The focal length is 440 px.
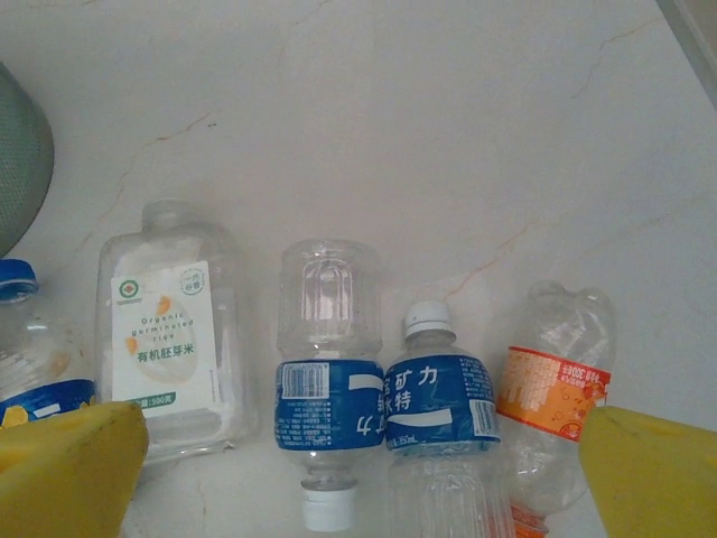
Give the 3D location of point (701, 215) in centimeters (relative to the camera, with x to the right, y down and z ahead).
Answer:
(26.0, -4.0, 32.8)

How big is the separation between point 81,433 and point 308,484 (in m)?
0.191

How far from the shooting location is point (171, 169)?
1.140ft

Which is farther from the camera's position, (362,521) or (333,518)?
(362,521)

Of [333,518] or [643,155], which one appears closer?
[333,518]

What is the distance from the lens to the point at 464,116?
359 mm

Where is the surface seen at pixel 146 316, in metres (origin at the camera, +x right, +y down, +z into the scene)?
(-0.124, 0.028, 0.259)

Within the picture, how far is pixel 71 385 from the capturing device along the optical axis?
0.255 meters

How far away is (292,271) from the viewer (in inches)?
10.41

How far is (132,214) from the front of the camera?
13.23 inches

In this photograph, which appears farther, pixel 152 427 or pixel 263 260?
pixel 263 260

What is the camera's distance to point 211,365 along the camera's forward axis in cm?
24.9

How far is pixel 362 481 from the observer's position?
0.905ft

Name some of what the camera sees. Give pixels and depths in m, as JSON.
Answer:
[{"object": "square white-labelled bottle", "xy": [169, 337], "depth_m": 0.255}, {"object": "crumpled orange-banded bottle", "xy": [558, 387], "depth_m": 0.241}]

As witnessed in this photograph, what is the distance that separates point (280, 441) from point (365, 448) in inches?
1.83

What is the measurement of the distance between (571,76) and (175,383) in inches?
15.13

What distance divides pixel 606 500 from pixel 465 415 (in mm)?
148

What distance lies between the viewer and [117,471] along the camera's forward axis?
0.277ft
